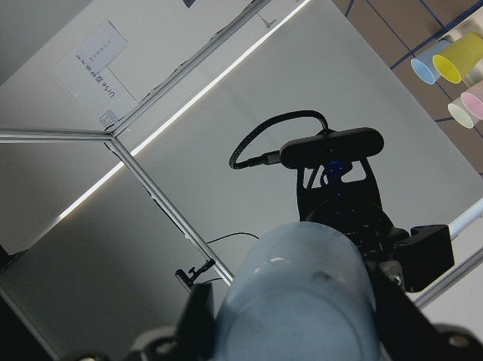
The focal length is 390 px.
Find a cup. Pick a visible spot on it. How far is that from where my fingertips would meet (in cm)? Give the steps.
Where the fingertips would meet: pixel (294, 300), depth ≈ 16.0 cm
Cup: pixel (459, 58), depth ≈ 77.8 cm
Ahead = object depth - fingertip depth = 77.8 - 16.0 = 61.8 cm
Right of the fingertips ≈ 37.4 cm
Down from the fingertips ≈ -26.3 cm
Distance = √(ahead² + right² + down²) = √(61.8² + 37.4² + (-26.3)²) = 76.9 cm
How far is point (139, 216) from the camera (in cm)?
252.1
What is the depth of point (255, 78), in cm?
249.0
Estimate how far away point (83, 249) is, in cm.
256.7
